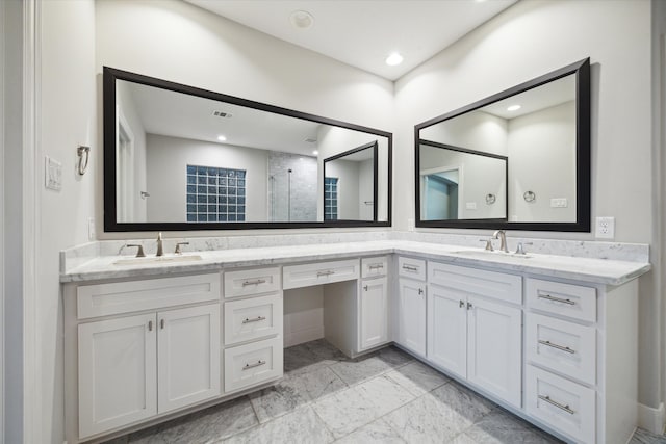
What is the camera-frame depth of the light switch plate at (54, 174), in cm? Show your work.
Opposite edges: (53, 158), (53, 190)
Physical size across the line of sight: about 13.2 cm
Size in the image = 190 - 158 = 32 px
Focal length: about 270 px
Distance from the camera = focal length * physical size / size in the image = 270 * 13.2 / 32 = 111.4 cm
